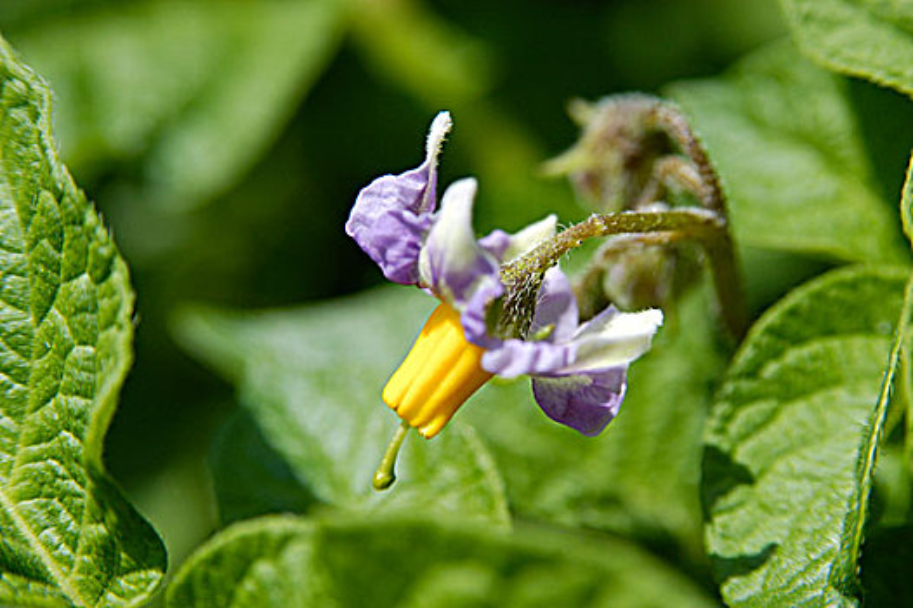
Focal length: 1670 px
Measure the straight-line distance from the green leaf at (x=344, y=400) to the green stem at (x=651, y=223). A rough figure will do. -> Around 35 mm, point to point.
